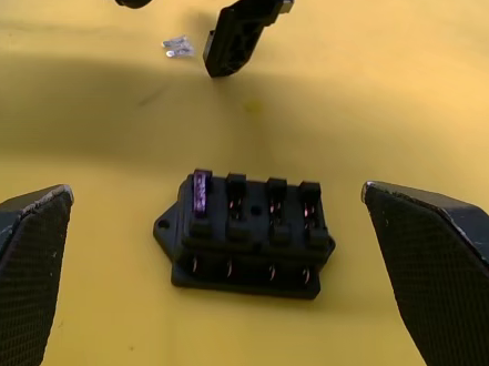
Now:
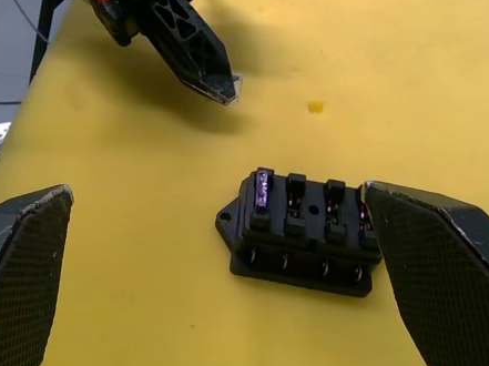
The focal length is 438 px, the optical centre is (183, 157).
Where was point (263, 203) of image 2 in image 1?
[202, 207]
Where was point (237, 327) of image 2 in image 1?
[182, 346]
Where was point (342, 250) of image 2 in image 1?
[288, 251]
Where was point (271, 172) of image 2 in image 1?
[209, 173]
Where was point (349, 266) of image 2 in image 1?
[296, 268]
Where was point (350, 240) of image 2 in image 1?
[296, 240]
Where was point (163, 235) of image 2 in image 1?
[95, 250]
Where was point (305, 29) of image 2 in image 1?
hidden
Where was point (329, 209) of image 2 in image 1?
[272, 209]
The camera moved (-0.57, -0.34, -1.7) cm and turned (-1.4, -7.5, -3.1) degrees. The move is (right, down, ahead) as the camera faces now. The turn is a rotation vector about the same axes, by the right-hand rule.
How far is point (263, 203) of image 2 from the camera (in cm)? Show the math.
In image 1: (202, 207)
Lens distortion: small
Without the rotation = (202, 207) rotated by (1.4, 7.5, 3.1) degrees = (257, 199)
Shift in x = 257 - 263 = -6 px, too small to triangulate
Depth by eye ≈ 18.1 cm
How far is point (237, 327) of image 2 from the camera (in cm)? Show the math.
In image 1: (182, 346)
Lens distortion: small
Without the rotation = (182, 346) rotated by (1.4, 7.5, 3.1) degrees = (229, 336)
Shift in y = 336 - 327 = 9 px, too small to triangulate
Depth by eye ≈ 18.5 cm
